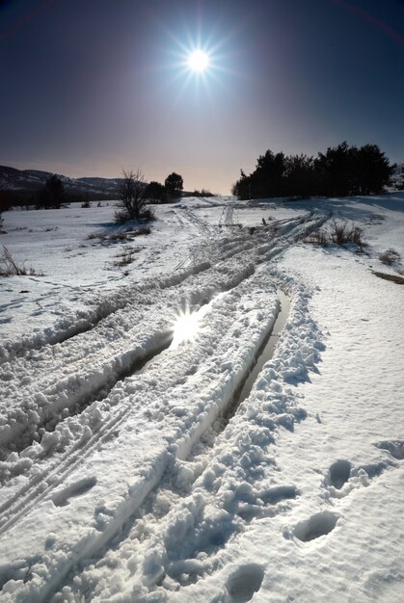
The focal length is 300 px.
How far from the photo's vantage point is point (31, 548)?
1997mm

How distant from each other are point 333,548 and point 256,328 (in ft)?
11.3

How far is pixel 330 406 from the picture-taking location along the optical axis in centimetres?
349

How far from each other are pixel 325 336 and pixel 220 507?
11.6 ft

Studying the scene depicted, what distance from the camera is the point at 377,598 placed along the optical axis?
5.73 ft

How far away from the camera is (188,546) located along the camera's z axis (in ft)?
6.86

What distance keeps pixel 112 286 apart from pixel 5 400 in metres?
4.10

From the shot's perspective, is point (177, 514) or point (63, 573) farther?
point (177, 514)

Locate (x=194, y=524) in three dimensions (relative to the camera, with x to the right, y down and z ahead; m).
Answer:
(-0.06, 1.64, 2.23)

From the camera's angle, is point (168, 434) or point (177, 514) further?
point (168, 434)

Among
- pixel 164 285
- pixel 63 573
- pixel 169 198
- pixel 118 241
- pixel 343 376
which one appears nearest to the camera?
pixel 63 573

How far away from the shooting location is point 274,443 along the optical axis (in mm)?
2957

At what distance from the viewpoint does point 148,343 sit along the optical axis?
4789 mm

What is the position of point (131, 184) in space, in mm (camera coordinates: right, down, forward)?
(-4607, -7668, 19906)

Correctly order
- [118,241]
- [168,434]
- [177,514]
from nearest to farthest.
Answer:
[177,514] → [168,434] → [118,241]

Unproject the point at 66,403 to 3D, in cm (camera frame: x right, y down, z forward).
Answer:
(-153, 115, 342)

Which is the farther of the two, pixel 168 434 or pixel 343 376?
pixel 343 376

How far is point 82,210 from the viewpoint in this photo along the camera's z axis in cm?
2908

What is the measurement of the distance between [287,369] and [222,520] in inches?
88.8

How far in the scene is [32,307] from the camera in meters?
5.69

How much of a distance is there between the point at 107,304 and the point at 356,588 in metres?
5.25

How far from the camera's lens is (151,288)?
720 cm

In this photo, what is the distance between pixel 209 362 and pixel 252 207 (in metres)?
25.7
